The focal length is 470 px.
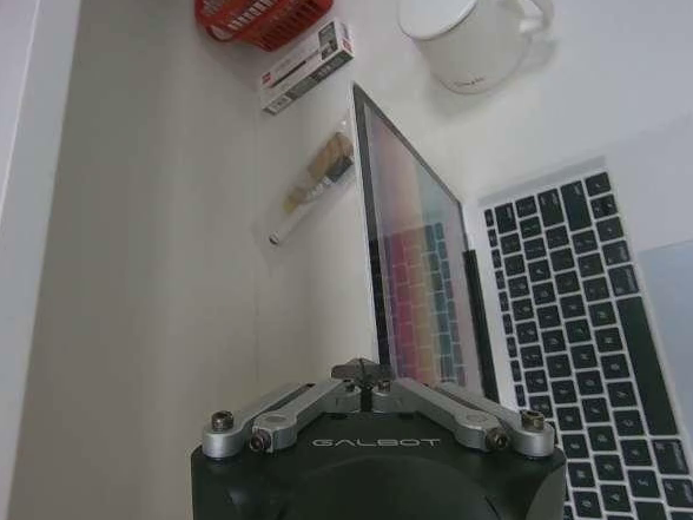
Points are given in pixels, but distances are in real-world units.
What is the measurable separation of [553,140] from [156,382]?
1.438 feet

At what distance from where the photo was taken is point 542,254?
37.9cm

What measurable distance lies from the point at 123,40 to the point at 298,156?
0.803 feet

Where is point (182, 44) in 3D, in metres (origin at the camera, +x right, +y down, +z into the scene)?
(-0.219, -0.288, 0.615)

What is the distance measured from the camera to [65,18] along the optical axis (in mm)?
226

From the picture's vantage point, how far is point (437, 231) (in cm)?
35.4

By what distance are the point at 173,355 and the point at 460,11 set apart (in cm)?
42.2

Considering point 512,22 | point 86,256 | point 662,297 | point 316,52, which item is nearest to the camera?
point 662,297

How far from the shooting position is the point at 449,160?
1.514ft

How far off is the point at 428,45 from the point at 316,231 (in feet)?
0.796

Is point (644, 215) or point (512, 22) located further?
point (512, 22)

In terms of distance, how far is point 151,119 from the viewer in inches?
21.43

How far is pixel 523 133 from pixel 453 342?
21.1 centimetres

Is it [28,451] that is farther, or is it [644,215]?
[28,451]

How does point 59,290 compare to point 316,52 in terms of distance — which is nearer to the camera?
point 59,290

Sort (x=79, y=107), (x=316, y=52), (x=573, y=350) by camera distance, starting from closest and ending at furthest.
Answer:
(x=573, y=350) → (x=79, y=107) → (x=316, y=52)

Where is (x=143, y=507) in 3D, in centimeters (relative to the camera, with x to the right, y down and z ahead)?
(-18.9, 23.0, 42.2)

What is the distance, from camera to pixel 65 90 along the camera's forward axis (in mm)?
216

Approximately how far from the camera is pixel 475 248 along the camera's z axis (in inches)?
16.41

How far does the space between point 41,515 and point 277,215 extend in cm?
38.3

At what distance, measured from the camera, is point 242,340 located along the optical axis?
56.5 centimetres

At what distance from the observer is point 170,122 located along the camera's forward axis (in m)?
0.566

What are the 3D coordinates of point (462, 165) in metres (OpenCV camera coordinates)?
(0.112, -0.091, 0.452)
